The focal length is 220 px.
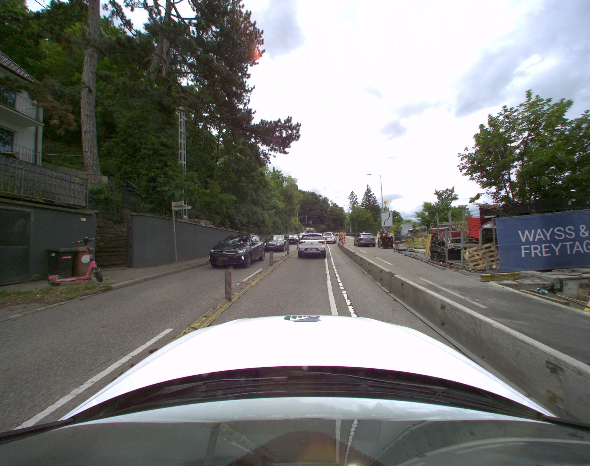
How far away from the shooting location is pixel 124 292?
5641mm

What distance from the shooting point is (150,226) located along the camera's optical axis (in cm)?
938

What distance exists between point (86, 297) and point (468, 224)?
14.6m

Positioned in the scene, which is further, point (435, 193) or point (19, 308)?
point (435, 193)

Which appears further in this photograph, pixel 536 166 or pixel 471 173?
pixel 471 173

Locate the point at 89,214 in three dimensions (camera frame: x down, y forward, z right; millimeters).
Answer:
(-613, 7858, -7454)

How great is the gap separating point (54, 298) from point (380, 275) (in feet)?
26.6

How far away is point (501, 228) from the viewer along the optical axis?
23.8ft

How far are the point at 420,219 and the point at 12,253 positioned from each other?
2575cm

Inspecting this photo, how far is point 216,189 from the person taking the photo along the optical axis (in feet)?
56.5

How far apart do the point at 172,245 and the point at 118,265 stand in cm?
217

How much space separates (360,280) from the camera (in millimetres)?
7040

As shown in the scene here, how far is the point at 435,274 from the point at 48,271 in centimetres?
1252

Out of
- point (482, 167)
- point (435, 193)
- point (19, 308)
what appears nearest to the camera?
point (19, 308)

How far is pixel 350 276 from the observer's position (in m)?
7.78

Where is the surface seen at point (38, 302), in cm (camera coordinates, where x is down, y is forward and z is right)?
(152, 480, -566)

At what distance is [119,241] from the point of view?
10814 mm

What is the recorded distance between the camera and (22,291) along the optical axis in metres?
5.19

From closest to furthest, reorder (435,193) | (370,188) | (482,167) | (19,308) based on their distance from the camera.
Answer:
(19,308) → (482,167) → (435,193) → (370,188)

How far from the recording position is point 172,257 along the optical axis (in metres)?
10.3

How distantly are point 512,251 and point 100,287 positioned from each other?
12.4 m

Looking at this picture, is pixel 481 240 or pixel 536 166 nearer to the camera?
pixel 481 240

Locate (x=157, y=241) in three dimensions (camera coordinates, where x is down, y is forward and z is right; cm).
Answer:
(43, 974, -625)
